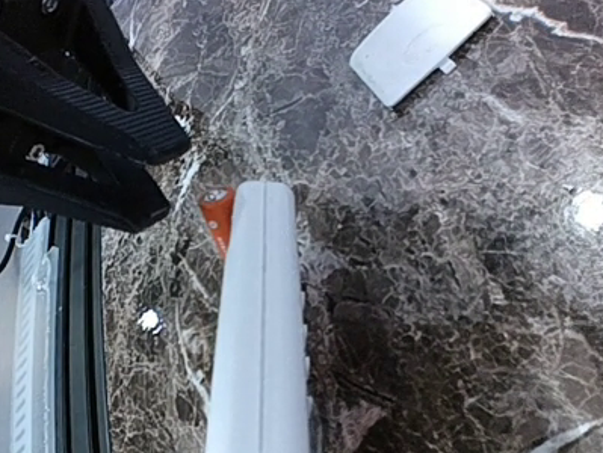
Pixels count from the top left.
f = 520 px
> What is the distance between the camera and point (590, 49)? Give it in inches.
4.9 in
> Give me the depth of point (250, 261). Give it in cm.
10.7 cm
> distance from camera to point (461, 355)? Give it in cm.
12.0 cm
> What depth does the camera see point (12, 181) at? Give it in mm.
115 mm
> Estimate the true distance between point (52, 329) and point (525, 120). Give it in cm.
28.7 cm
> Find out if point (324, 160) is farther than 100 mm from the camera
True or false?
True
